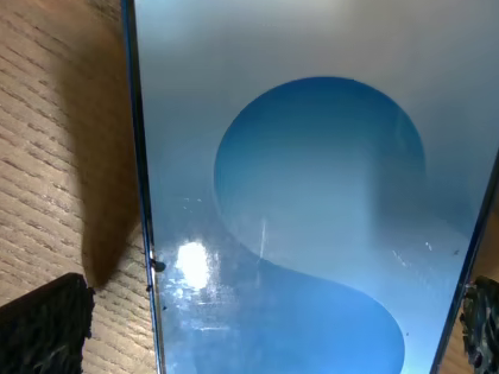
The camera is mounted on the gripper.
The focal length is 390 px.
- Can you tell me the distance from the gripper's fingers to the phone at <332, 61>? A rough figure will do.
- It measures 6 cm.
